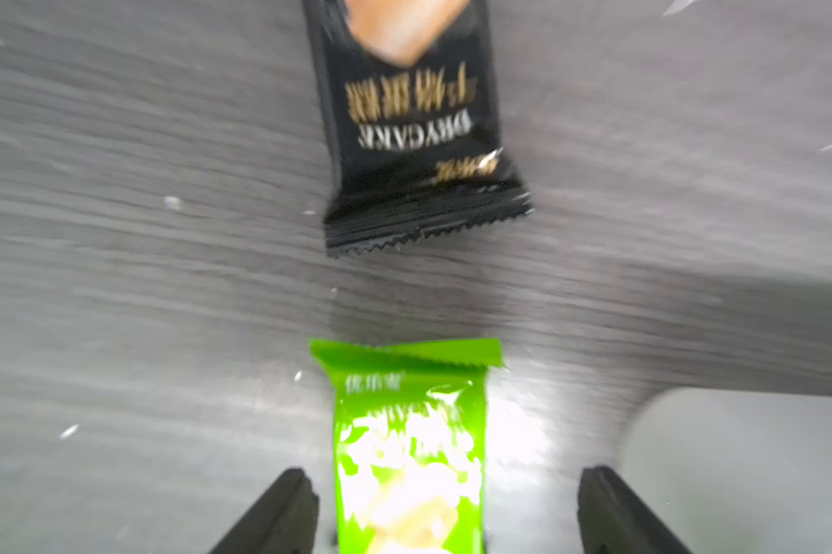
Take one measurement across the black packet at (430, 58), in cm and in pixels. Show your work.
Physical span ≈ 4.4 cm
Endpoints: (316, 78), (492, 48)
Apparent span = sqrt((492 - 316)^2 + (78 - 48)^2) = 179 px
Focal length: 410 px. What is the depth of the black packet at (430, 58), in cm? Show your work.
Depth = focal length * physical span / apparent span = 410 * 4.4 / 179 = 10.1 cm
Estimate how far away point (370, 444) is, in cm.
11.7
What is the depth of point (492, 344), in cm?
12.5
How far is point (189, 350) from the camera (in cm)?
12.1
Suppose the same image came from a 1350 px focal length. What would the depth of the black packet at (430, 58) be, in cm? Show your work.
Depth = focal length * physical span / apparent span = 1350 * 4.4 / 179 = 33.2 cm
